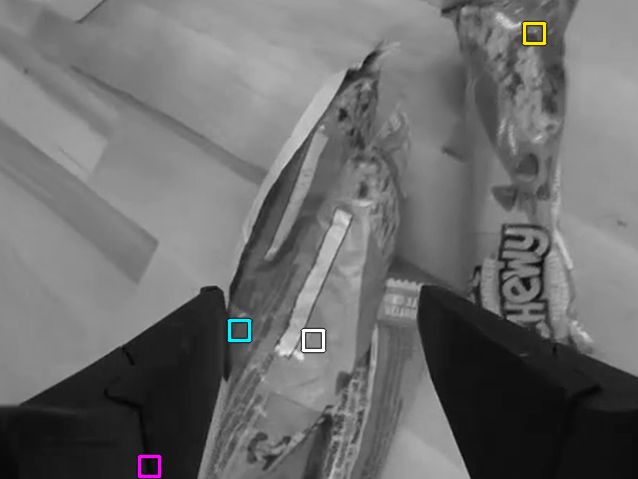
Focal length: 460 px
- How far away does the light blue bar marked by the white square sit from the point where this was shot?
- 0.133 m.
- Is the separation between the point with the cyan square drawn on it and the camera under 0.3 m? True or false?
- True.
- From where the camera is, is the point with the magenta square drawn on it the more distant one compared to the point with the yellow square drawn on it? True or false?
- False.
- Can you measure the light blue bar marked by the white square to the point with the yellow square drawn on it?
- 0.106 m.
